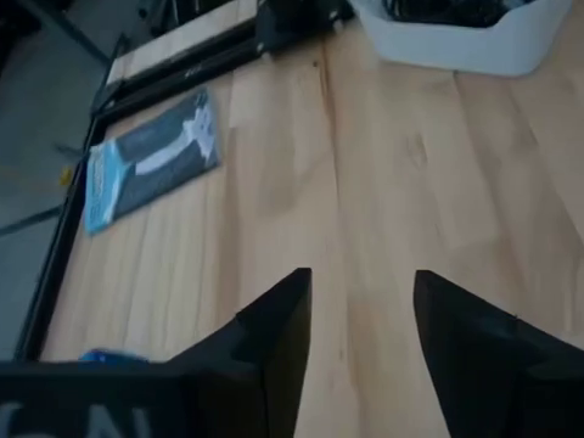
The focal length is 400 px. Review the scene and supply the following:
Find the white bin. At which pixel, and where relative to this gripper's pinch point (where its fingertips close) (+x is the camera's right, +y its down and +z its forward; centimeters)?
[465,48], offset (14.4, -18.4, 25.4)

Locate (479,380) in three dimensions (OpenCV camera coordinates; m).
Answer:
(0.034, 0.029, 0.067)

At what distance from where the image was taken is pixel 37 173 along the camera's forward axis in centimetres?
273.8

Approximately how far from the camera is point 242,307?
1.271 ft

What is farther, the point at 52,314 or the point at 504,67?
the point at 52,314

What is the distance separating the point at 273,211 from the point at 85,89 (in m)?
3.105

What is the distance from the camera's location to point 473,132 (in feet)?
1.161

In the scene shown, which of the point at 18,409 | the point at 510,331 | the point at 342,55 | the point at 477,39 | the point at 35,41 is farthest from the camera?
the point at 35,41

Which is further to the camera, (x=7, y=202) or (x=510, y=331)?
(x=7, y=202)

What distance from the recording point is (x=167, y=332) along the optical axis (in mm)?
416

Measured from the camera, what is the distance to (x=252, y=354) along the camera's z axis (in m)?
0.062

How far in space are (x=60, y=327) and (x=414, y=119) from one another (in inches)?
18.64

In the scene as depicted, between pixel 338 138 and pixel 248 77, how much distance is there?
0.206 m

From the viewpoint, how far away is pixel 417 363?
0.946 feet

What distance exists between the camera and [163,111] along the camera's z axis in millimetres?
610

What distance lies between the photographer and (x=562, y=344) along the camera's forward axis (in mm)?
61

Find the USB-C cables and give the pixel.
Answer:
(441, 11)

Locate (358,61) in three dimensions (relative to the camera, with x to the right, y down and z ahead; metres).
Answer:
(0.081, -0.192, 0.474)

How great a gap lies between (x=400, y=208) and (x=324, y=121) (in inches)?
6.14
